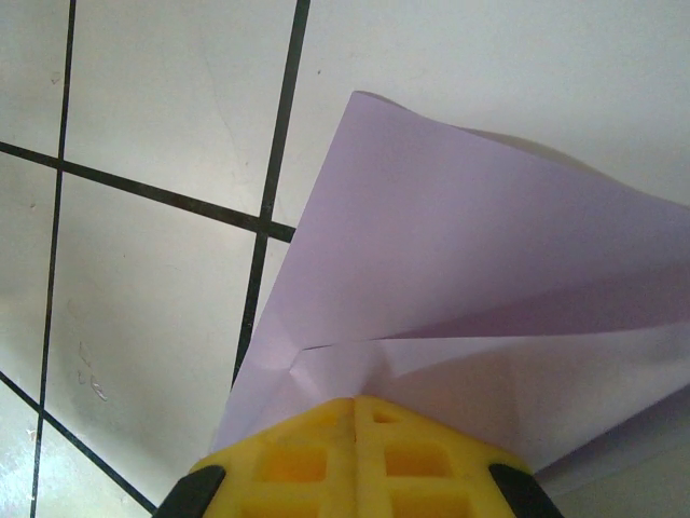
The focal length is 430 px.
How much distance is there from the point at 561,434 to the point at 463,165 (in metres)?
0.05

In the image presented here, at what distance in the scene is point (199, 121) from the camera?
0.12 metres

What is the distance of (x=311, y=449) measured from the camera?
0.231 ft

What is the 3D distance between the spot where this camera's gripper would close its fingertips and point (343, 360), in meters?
0.01

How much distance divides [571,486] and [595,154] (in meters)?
0.06

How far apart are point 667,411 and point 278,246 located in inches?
3.22

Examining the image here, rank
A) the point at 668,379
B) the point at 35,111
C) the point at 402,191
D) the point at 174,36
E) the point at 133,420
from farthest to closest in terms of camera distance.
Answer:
the point at 35,111 → the point at 133,420 → the point at 174,36 → the point at 402,191 → the point at 668,379

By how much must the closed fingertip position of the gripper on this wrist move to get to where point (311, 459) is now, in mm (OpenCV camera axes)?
(-8, -2, -22)

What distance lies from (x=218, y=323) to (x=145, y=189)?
4.9cm

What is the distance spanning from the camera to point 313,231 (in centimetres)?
9.7

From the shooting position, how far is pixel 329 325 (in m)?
0.10

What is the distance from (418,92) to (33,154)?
157 mm

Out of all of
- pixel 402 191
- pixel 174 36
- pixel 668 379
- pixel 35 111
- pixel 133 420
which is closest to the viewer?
pixel 668 379

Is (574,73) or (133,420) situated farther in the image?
(133,420)

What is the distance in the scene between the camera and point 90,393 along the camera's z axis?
153 mm

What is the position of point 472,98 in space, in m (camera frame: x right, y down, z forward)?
(0.024, -0.031, 0.079)

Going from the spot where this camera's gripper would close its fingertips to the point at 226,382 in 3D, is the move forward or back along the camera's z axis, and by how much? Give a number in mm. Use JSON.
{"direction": "forward", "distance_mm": 23}

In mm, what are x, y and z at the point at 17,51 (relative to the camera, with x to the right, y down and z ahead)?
(-127, -82, 164)

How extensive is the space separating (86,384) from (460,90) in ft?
0.52

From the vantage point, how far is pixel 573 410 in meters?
0.07

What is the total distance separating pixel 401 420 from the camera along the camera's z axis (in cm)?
7.7

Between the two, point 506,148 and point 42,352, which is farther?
point 42,352

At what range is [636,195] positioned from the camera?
2.60 inches

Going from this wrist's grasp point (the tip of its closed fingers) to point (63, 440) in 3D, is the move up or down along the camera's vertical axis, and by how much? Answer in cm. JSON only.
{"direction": "down", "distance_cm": 3.5}

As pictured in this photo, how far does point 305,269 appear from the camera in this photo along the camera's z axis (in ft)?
0.32

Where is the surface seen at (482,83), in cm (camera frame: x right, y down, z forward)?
(2.5, -3.3, 7.8)

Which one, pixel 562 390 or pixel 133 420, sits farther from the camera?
pixel 133 420
